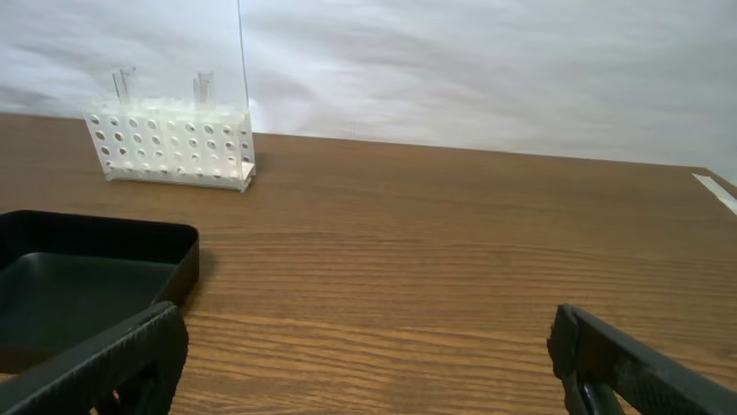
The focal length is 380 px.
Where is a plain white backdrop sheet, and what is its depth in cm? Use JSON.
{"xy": [577, 78], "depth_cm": 56.6}
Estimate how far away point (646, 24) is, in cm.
52.4
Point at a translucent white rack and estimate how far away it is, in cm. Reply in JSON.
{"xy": [167, 140], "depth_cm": 43.9}
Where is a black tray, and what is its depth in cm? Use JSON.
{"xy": [90, 266], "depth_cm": 34.0}
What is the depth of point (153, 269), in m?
0.34
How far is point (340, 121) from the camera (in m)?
0.62
